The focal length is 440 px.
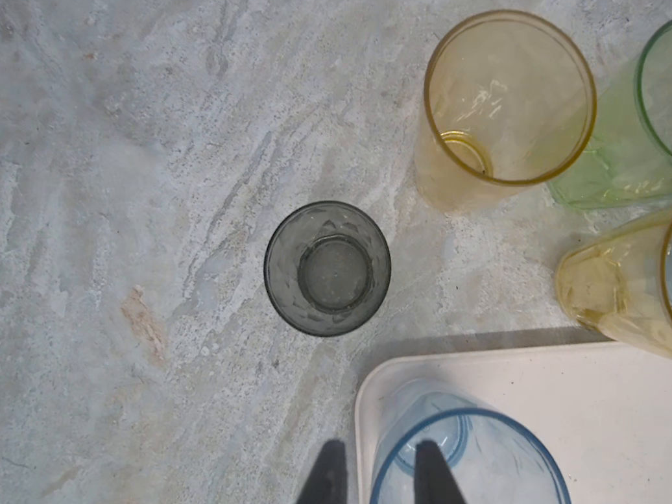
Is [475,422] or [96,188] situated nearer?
[475,422]

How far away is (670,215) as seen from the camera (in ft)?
0.616

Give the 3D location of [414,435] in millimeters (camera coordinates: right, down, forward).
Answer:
(33, 69, 182)

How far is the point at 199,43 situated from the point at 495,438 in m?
0.337

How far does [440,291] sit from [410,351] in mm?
46

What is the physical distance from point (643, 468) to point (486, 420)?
21.4 centimetres

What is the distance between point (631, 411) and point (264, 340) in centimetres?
27.3

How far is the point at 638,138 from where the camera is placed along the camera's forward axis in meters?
0.194

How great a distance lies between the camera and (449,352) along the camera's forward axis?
0.322 metres

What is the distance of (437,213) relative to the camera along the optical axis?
1.084 ft

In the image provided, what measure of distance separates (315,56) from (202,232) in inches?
6.23

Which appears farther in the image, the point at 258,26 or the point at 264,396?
the point at 258,26

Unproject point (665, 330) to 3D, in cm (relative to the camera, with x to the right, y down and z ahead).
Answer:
(14.9, 3.3, 18.5)

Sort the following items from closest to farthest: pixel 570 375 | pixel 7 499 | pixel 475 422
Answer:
pixel 475 422
pixel 570 375
pixel 7 499

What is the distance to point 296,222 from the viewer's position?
0.262 m

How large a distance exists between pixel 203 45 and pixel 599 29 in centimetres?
33.2

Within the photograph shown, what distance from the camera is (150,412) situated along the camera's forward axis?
334 mm

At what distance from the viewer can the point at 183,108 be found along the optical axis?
1.151ft

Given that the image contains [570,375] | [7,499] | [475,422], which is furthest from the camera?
[7,499]

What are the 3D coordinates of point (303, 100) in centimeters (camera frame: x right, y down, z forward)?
(-2.5, -11.4, 34.5)

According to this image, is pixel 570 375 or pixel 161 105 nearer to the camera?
pixel 570 375

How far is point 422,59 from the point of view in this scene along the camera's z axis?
0.342 metres

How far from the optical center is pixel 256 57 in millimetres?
350
